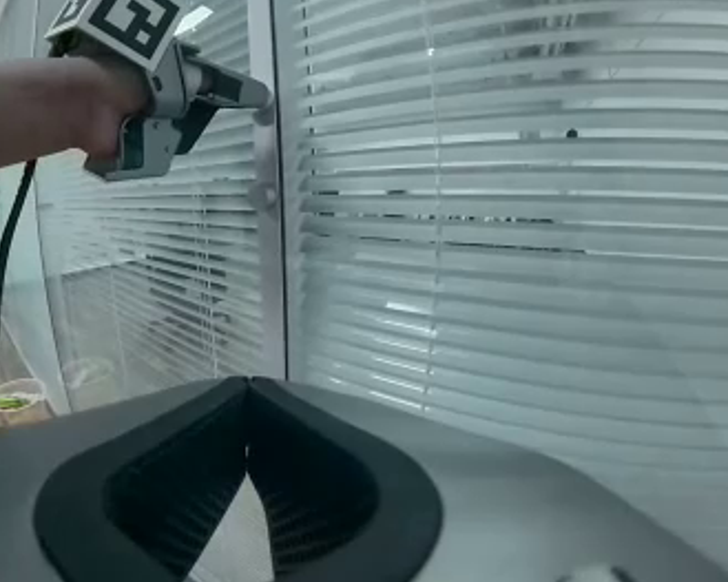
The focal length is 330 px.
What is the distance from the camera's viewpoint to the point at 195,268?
0.403 meters

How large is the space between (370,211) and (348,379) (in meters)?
0.172

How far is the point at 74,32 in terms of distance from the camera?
0.391 ft

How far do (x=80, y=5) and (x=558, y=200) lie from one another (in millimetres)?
379

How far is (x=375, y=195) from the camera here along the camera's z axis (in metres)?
0.300

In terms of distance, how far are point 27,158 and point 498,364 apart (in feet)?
1.324

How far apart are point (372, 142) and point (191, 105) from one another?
172mm

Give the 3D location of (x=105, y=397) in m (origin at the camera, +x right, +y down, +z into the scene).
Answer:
(-0.601, 0.293, 0.650)

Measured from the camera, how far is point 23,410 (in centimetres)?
75.3

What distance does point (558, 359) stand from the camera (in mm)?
276

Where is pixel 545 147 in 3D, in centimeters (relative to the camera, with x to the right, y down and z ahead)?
(14.5, -10.2, 24.1)

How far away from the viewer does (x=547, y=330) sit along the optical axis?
274mm

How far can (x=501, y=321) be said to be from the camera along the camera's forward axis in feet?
0.939

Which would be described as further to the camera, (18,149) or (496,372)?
(496,372)

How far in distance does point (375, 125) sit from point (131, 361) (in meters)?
0.598

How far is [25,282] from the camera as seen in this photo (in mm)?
808

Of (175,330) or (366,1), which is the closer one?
(366,1)

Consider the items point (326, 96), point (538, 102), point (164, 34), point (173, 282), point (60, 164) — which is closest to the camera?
point (164, 34)

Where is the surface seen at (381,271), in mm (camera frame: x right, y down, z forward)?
(17, -18, 316)

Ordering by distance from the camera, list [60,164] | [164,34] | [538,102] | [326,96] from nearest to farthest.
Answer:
[164,34], [538,102], [326,96], [60,164]

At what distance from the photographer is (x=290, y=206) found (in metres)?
0.332

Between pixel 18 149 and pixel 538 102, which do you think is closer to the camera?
pixel 18 149

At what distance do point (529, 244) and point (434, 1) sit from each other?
0.218m
